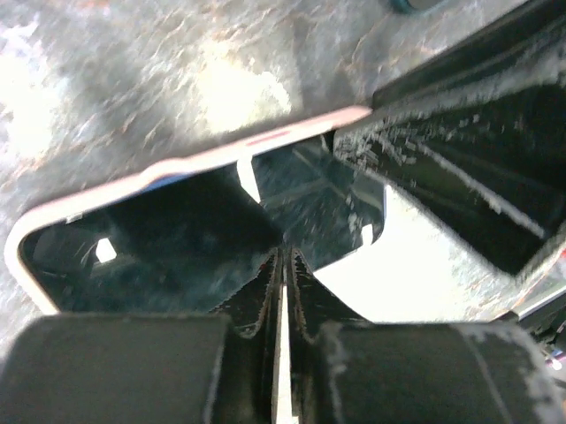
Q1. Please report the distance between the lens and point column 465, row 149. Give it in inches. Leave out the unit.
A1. 3.9

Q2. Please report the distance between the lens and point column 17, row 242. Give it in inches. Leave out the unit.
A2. 4.4

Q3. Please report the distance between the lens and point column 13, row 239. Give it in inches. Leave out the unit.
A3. 4.3

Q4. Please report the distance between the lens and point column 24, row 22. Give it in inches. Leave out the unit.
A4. 3.8

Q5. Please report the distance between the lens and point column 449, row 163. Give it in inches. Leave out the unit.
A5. 4.2

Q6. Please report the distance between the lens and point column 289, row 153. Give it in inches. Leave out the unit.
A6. 5.5

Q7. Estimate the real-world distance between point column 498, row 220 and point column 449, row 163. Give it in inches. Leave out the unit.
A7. 0.9

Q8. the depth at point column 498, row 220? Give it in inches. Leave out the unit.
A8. 4.0

